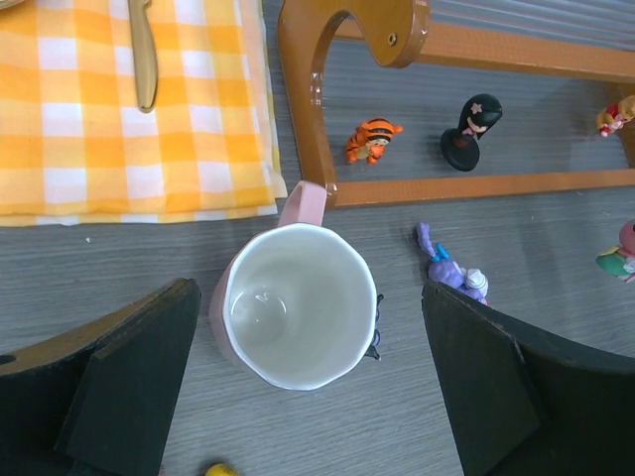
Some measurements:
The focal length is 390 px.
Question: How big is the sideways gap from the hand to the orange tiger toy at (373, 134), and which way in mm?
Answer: right by 47

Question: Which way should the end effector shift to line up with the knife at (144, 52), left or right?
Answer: left

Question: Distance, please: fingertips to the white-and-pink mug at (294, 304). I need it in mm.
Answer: 138

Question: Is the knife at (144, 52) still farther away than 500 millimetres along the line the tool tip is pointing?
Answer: nope

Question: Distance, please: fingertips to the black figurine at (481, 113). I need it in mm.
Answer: 271

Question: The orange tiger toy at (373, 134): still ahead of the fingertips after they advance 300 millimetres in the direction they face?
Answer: nope

